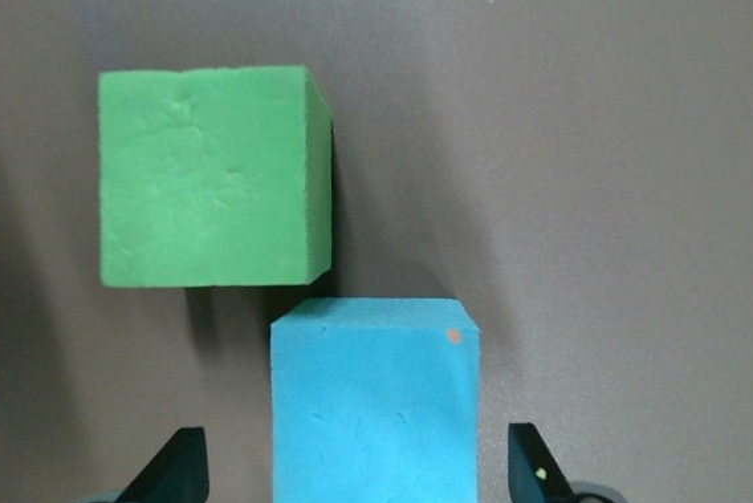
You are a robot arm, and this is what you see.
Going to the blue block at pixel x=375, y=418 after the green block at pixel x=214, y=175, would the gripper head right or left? right
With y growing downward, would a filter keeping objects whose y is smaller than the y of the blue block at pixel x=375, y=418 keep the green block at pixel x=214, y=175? yes
